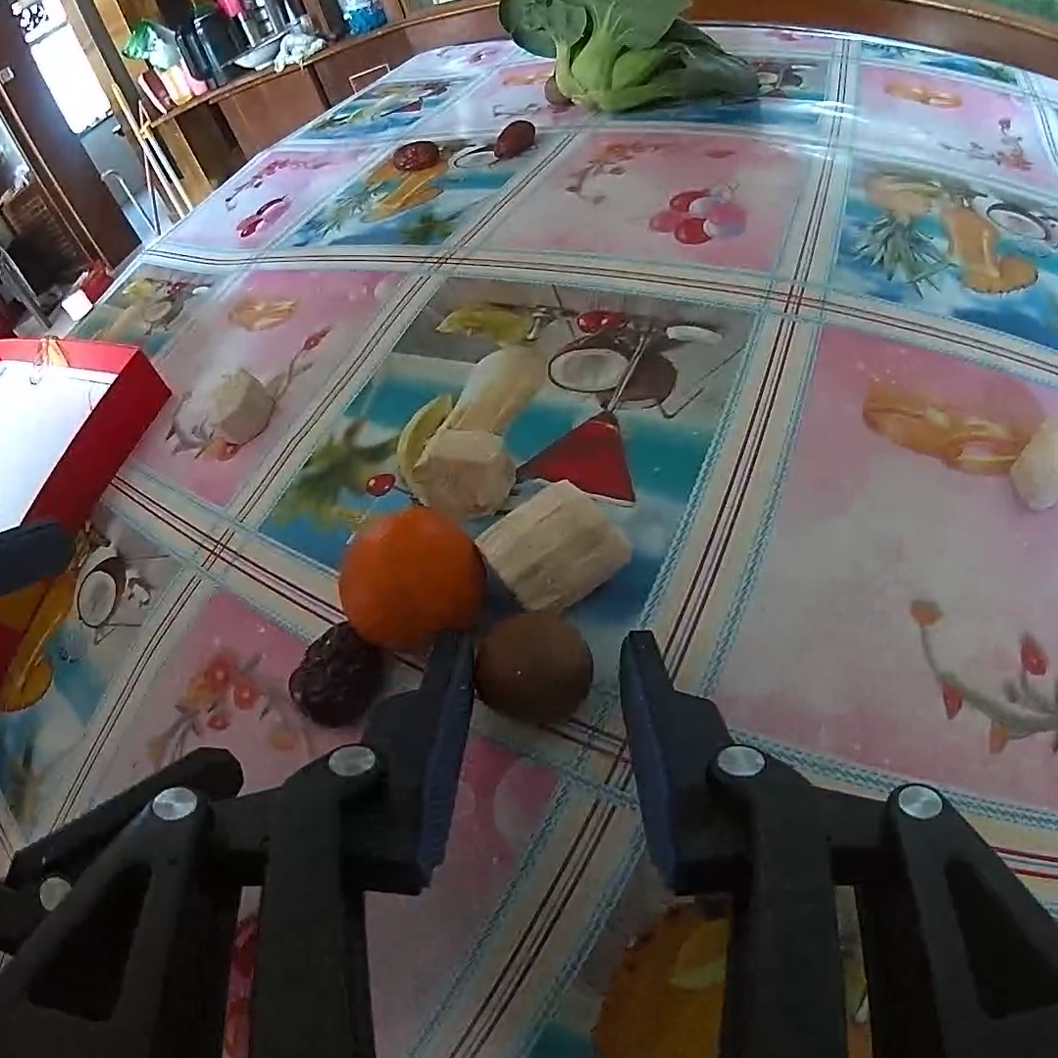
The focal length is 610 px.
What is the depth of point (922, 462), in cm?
14.0
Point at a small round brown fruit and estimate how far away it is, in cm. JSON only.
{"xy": [533, 660], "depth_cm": 11.4}
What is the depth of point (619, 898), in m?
0.100
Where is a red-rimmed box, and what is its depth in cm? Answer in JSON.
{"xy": [38, 426], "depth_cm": 25.8}
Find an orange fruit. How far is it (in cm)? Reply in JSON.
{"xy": [408, 568], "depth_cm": 12.4}
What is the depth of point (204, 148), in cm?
160.3
